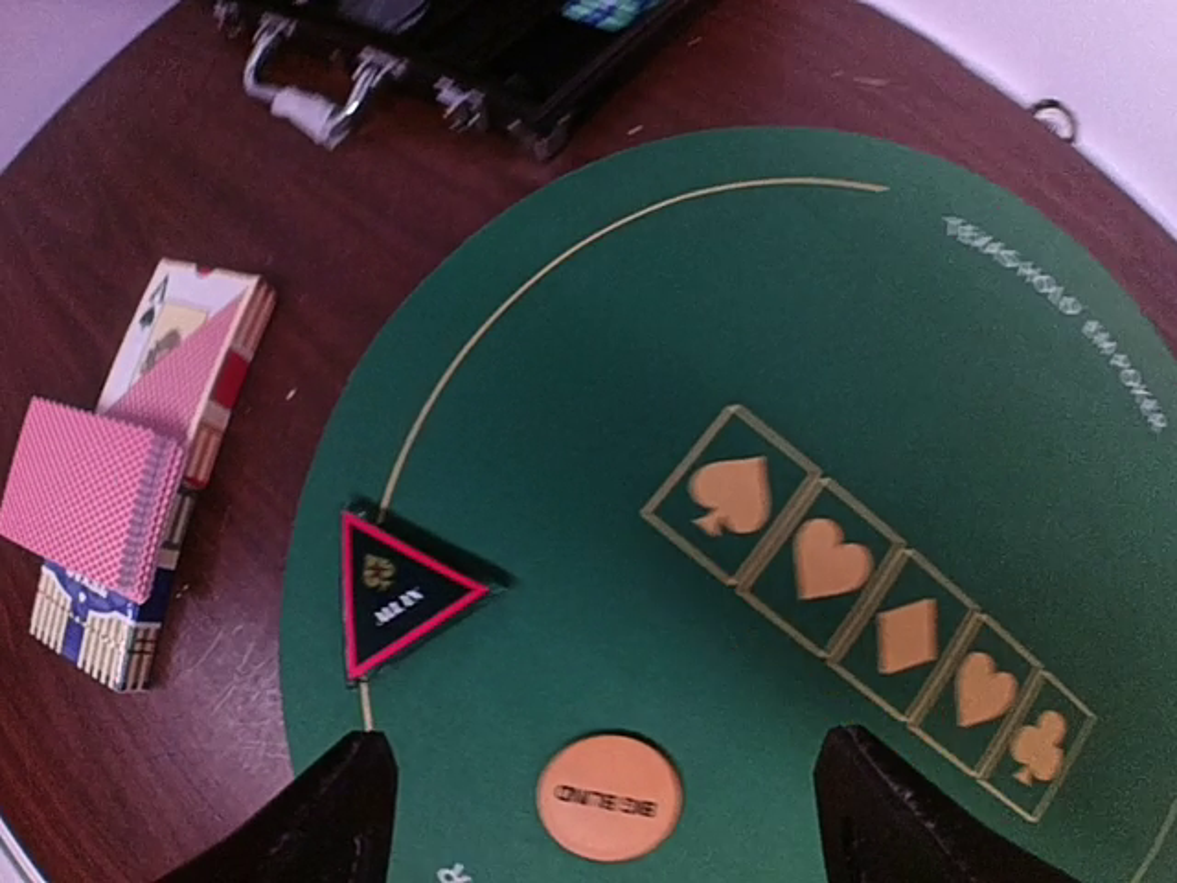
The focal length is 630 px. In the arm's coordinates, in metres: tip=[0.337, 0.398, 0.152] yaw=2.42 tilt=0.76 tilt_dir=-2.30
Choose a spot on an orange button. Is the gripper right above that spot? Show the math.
Orange button: at (611, 790)
Spot straight below the gripper: (607, 711)
Offset right in the image ≈ 0.001 m
Offset up in the image ≈ -0.030 m
Image right, in the arm's axes = (cos(yaw), sin(yaw)) = (cos(2.42), sin(2.42)) = (-0.751, 0.661)
Image up, in the arm's axes = (-sin(yaw), cos(yaw)) = (-0.661, -0.751)
Move = offset right * image right + offset up * image up = 0.001 * (-0.751, 0.661) + (-0.030) * (-0.661, -0.751) = (0.019, 0.023) m
Target = tip + move = (0.337, 0.398) + (0.019, 0.023) = (0.356, 0.421) m
Length of the move = sqrt(0.019^2 + 0.023^2) = 0.030 m
Lined up (within 0.02 m)? 0.030 >= 0.02, so no
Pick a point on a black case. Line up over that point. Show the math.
Black case: at (517, 68)
Spot straight below the gripper: (607, 711)
Offset right in the image ≈ -0.036 m
Offset up in the image ≈ 0.276 m
Image right, in the arm's axes = (cos(yaw), sin(yaw)) = (cos(2.42), sin(2.42)) = (-0.751, 0.661)
Image up, in the arm's axes = (-sin(yaw), cos(yaw)) = (-0.661, -0.751)
Move = offset right * image right + offset up * image up = -0.036 * (-0.751, 0.661) + 0.276 * (-0.661, -0.751) = (-0.155, -0.231) m
Target = tip + move = (0.337, 0.398) + (-0.155, -0.231) = (0.182, 0.167) m
Length of the move = sqrt((-0.155)^2 + (-0.231)^2) = 0.278 m
Already lined up (within 0.02 m)? 0.278 >= 0.02, so no
